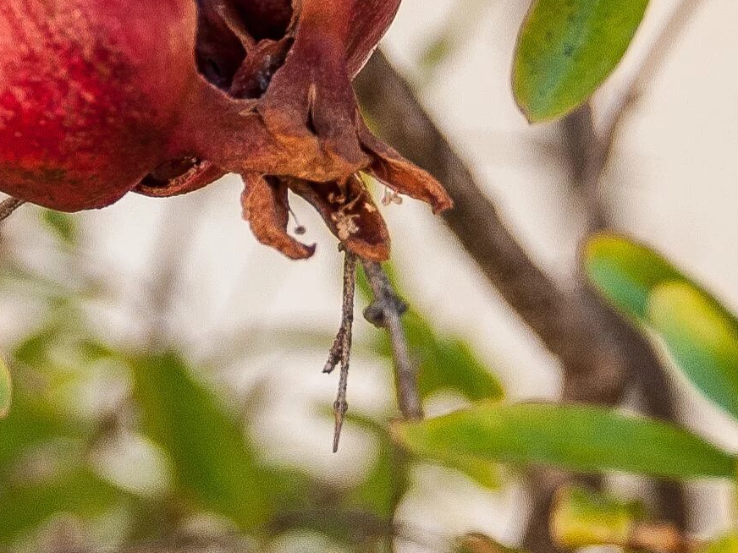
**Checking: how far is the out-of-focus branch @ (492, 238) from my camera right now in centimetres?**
around 48.4 cm

